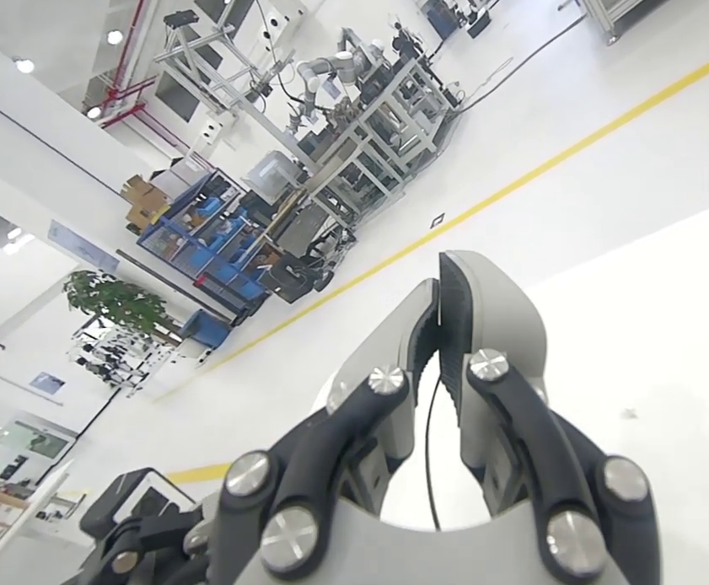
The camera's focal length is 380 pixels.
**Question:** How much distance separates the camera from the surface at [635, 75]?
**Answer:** About 169.1 cm

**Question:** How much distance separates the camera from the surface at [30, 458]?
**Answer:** About 670.1 cm

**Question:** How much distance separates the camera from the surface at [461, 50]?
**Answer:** About 641.7 cm

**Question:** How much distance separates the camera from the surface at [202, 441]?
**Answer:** About 345.5 cm

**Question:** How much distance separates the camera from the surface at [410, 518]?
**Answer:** About 35.3 cm

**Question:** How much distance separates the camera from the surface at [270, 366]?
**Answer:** About 343.0 cm

